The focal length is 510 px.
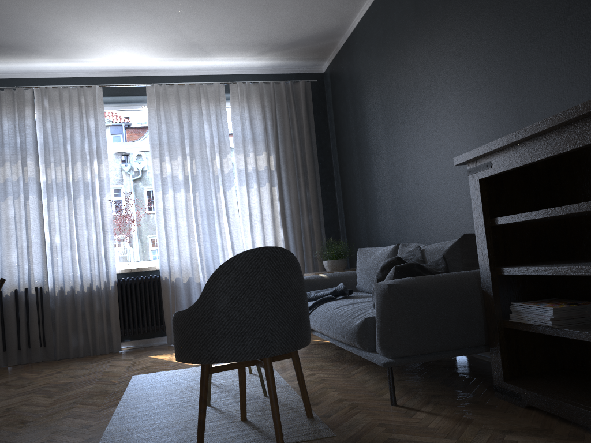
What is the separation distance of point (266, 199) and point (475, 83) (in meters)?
2.94

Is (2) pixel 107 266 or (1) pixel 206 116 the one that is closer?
(2) pixel 107 266

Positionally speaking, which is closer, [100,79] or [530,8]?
[530,8]

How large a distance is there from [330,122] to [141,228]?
2.49 m

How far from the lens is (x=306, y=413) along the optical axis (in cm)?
240

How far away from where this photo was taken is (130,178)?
5.75 meters

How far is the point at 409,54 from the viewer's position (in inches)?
154

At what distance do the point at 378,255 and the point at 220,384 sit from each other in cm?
153

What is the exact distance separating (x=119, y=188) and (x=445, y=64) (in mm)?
3810

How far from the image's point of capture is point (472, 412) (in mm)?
2245

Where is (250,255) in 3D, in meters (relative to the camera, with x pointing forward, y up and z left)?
(2.07, -0.10, 0.18)

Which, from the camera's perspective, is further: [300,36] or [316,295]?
[300,36]

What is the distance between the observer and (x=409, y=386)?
2778 mm

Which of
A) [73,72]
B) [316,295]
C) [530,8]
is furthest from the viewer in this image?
[73,72]

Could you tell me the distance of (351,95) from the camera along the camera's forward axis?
5.24 m

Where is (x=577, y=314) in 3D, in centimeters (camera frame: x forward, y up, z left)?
(204, -34, -113)

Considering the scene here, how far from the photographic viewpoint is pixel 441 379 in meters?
2.87

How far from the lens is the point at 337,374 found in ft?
10.6

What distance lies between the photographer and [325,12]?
473cm

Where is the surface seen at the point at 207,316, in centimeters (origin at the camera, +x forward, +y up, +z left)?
(210, -36, 36)

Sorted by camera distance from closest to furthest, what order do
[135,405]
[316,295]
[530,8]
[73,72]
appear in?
[530,8] → [135,405] → [316,295] → [73,72]

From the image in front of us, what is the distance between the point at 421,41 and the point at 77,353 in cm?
429

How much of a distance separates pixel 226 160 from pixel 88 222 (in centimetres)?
156
